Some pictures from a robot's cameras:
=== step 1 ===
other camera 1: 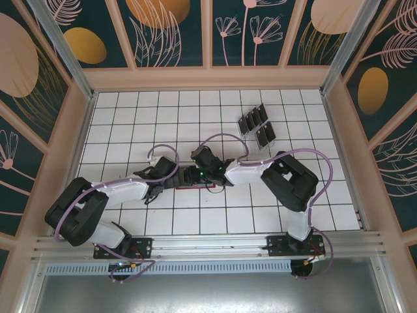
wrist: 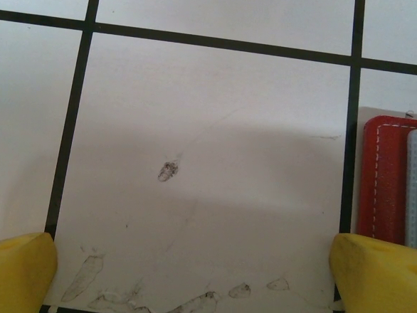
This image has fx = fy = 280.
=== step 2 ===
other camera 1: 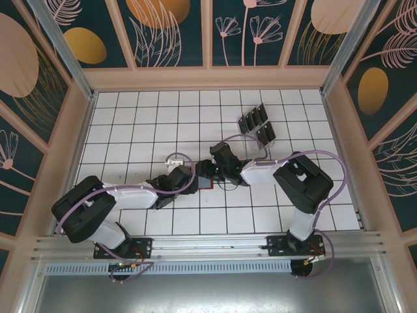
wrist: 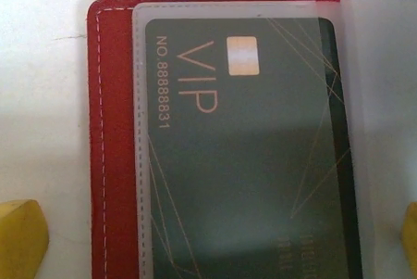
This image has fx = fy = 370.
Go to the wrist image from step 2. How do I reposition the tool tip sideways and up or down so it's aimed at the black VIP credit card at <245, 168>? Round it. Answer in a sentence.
The horizontal and vertical correction to target the black VIP credit card at <245, 168> is 1 cm right and 1 cm up.
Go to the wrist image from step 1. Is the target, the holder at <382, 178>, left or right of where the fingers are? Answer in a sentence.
Relative to the end effector, the holder at <382, 178> falls on the right.
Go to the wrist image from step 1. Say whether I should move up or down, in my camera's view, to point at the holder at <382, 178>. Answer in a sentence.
To aim directly at the holder at <382, 178>, the end effector must shift, in its own camera frame, up.
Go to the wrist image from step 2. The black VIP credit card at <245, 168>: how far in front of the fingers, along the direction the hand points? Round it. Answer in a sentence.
The forward offset of the black VIP credit card at <245, 168> from the gripper's fingertips along the gripper's axis is 1 cm.
